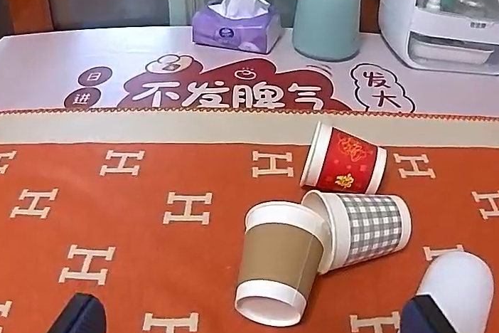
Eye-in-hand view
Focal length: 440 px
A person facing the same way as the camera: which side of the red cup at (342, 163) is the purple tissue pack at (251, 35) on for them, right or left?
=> left
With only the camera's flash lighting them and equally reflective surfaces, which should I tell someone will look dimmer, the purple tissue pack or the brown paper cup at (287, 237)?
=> the purple tissue pack
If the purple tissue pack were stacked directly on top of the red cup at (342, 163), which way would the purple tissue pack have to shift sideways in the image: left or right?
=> right
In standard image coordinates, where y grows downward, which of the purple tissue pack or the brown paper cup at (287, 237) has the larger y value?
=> the brown paper cup
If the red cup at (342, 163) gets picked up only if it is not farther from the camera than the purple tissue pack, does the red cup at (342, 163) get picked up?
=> yes
